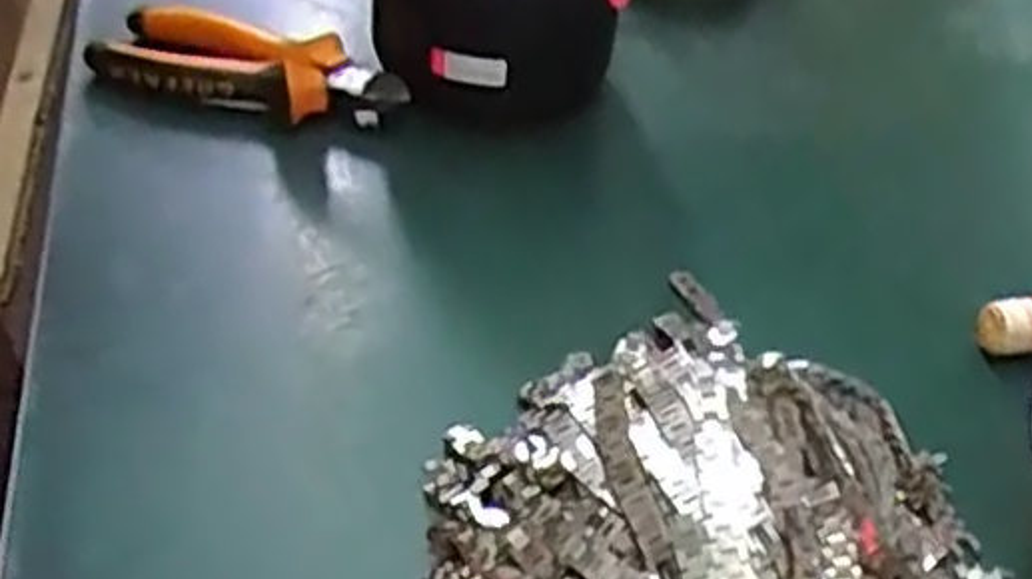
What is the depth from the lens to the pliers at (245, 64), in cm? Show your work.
Edge pixels: (89, 43), (410, 100)
True size across the view ≈ 15.5 cm
Size in the image = √((410 - 89)² + (100 - 43)²) = 326 px
Focal length ≈ 1260 px
Depth = focal length · true size / size in the image = 1260 · 15.5 / 326 = 59.9 cm
